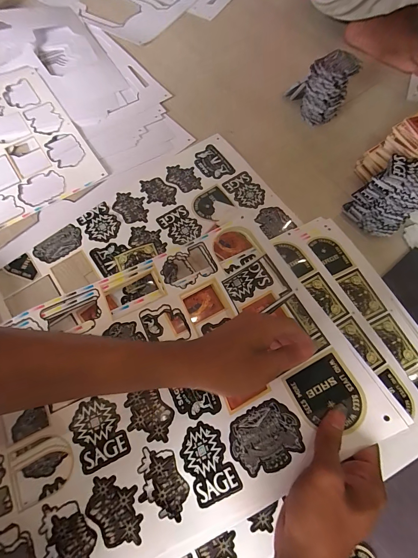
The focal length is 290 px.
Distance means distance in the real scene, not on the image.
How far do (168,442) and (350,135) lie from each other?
0.628 m

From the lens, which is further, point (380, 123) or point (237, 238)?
point (380, 123)

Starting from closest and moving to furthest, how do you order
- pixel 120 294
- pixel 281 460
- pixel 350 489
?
pixel 350 489, pixel 281 460, pixel 120 294

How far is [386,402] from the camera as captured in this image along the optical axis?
0.867ft

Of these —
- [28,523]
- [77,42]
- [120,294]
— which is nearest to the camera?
[28,523]

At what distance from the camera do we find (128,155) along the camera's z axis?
0.543 metres

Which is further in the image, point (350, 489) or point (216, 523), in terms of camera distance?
point (216, 523)

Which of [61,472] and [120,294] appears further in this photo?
[120,294]

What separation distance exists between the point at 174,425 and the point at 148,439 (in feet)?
0.112

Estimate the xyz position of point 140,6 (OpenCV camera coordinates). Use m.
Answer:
(-0.165, -0.659, 0.700)

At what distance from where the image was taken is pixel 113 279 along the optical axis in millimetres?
421

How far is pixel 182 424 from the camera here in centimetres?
34.8

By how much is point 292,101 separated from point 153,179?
342 millimetres

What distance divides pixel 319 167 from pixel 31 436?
618mm

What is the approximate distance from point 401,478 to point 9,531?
1.525 ft

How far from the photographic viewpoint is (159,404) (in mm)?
361

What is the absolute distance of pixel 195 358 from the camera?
0.248m

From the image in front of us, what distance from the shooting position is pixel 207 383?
249 millimetres

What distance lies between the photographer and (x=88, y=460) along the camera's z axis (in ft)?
1.107

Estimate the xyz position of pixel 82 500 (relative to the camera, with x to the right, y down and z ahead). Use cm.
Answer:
(-14.2, 24.8, 32.4)

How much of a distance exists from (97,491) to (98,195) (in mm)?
432

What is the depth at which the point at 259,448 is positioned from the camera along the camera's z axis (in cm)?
29.7

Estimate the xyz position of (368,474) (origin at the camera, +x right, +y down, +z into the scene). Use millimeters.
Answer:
(133, 163, 241)
